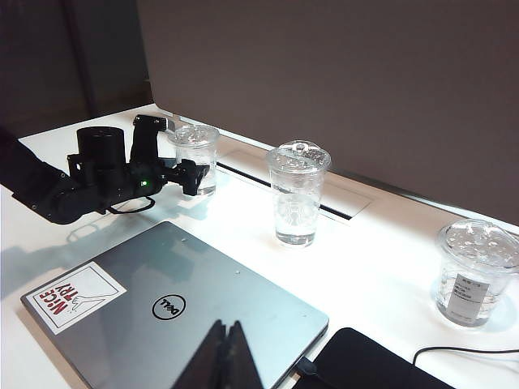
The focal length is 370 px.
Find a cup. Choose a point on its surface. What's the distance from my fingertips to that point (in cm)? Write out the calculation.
Where the fingertips would meet: pixel (229, 336), depth: about 9.6 cm
Cup: pixel (298, 164), depth: about 51.7 cm
Ahead = object depth - fingertip depth = 51.7 - 9.6 = 42.1 cm
Right of the fingertips: about 5.7 cm
Down from the fingertips: about -7.8 cm
Total distance = sqrt(ahead^2 + right^2 + down^2) = sqrt(42.1^2 + 5.7^2 + (-7.8)^2) = 43.2 cm
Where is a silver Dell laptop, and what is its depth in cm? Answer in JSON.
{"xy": [128, 316], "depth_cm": 44.3}
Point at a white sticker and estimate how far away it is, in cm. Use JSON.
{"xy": [78, 293], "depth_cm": 47.6}
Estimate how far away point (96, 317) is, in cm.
44.3
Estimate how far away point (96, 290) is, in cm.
48.0
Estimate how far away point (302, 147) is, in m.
0.552
